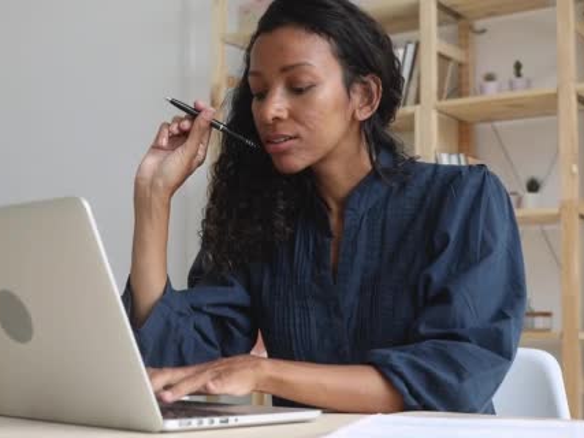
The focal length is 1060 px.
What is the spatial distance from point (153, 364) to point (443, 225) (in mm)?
449

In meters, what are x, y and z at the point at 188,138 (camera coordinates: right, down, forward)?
(-0.16, -0.12, 1.61)

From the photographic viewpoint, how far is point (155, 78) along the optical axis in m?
4.05

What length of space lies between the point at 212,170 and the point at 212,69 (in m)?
1.81

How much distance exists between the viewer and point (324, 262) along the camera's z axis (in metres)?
1.54

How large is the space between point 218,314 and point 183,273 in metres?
2.28

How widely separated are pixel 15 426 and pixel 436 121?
7.70ft

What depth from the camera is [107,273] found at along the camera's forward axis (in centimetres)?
91

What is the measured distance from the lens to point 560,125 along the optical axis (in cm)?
294

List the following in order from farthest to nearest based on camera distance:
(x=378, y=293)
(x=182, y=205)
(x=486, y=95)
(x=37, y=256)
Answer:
1. (x=182, y=205)
2. (x=486, y=95)
3. (x=378, y=293)
4. (x=37, y=256)

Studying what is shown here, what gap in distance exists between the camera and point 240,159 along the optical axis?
5.69 ft

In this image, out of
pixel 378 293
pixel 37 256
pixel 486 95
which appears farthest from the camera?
pixel 486 95

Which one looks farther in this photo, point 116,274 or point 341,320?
point 116,274

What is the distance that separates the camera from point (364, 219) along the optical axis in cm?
153

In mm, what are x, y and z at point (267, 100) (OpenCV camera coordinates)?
(-35, -166, 1492)

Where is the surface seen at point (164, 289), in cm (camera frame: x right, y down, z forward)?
(-18, 10, 153)

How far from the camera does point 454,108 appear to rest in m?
3.19

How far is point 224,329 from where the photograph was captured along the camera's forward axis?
163 centimetres

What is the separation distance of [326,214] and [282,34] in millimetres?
271

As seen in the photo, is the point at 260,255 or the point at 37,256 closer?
the point at 37,256

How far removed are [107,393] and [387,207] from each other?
2.19 feet

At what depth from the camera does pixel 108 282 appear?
91 centimetres

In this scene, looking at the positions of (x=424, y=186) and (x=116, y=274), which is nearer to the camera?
(x=424, y=186)
